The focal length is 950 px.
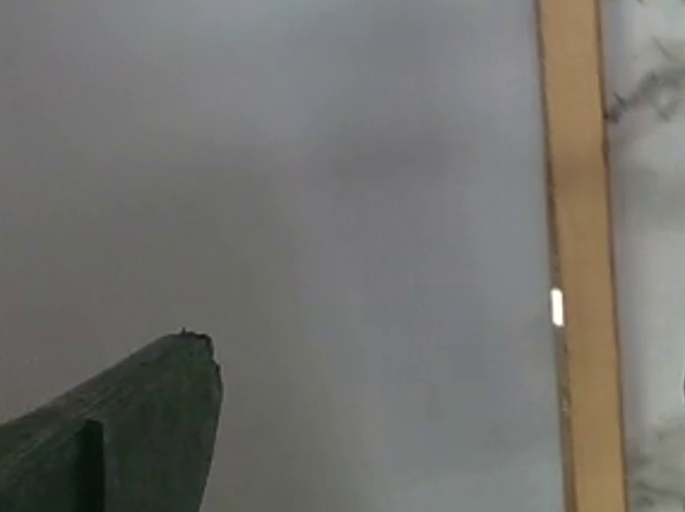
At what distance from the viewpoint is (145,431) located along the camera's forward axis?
124 mm

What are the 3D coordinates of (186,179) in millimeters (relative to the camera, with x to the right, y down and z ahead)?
(-47, -24, 302)

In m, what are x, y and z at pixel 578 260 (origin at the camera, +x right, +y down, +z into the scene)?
(0.064, 0.001, 0.251)

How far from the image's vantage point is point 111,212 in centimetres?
31.5

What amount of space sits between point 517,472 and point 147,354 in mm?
187

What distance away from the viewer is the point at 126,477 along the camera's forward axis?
4.62 inches

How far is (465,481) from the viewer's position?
304 mm

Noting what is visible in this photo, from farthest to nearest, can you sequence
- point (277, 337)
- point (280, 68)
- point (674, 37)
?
point (277, 337)
point (280, 68)
point (674, 37)

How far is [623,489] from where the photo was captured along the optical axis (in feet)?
0.888

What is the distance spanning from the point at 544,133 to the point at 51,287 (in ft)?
0.568

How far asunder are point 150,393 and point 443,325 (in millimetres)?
173

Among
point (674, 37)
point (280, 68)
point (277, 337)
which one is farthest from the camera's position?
point (277, 337)

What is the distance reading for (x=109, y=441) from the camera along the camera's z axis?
0.112m

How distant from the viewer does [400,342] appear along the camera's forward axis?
0.970 feet

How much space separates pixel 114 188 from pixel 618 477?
17.9cm

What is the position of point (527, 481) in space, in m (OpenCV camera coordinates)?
(0.059, 0.072, 0.297)

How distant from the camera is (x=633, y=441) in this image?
28.2cm

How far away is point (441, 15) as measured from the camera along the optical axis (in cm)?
26.1

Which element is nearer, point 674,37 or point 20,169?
point 674,37

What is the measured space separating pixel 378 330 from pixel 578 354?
0.066 metres

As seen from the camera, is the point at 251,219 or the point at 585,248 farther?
the point at 251,219

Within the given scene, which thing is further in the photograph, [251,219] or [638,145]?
[251,219]
